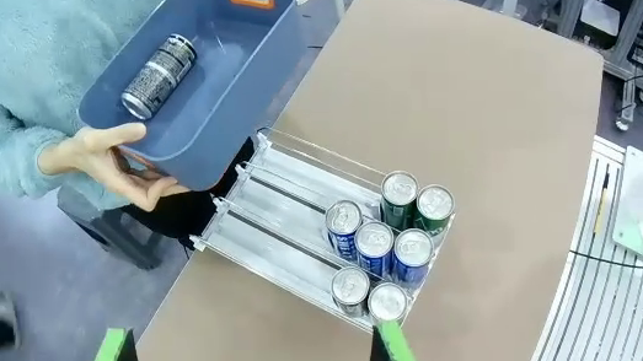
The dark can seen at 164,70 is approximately 50 mm in width.
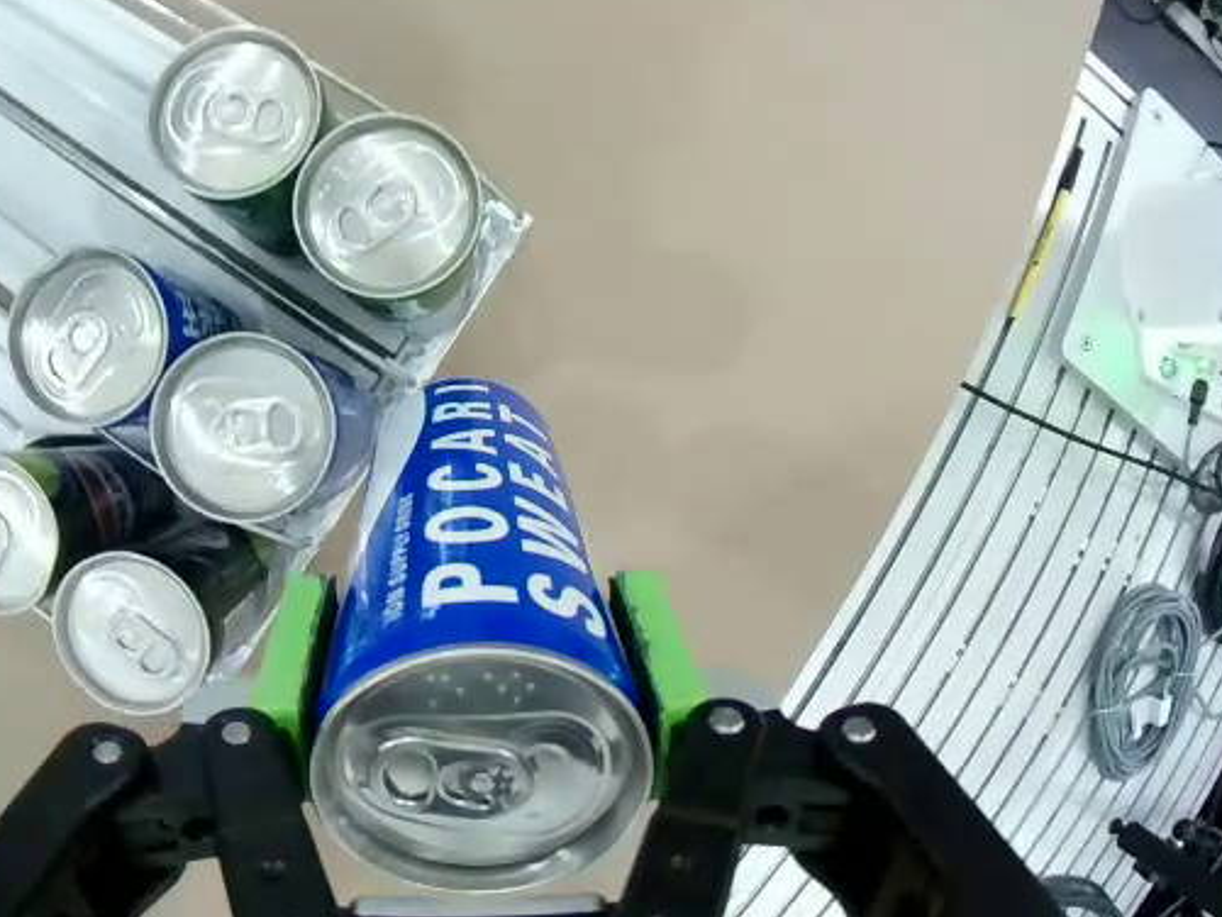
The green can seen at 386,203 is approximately 52 mm in width.
